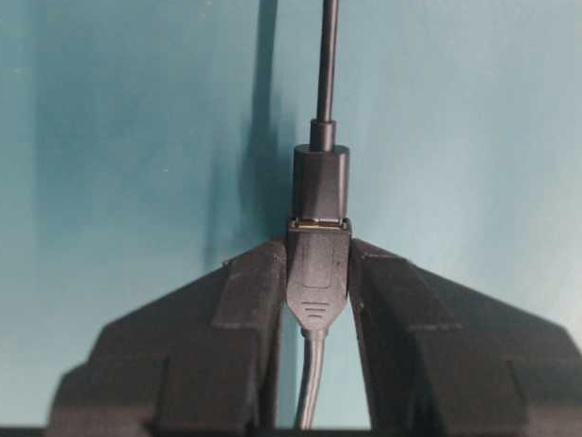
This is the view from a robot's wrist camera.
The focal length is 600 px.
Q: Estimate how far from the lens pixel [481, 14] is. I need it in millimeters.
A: Roughly 166 mm.
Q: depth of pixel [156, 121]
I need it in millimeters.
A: Looks like 154 mm.
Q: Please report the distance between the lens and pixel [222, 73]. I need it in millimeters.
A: I'd estimate 154 mm.
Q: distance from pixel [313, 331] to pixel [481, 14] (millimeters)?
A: Best guess: 99 mm.
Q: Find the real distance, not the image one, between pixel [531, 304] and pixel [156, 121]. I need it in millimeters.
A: Somewhere around 140 mm.
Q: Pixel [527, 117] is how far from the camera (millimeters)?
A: The depth is 181 mm.
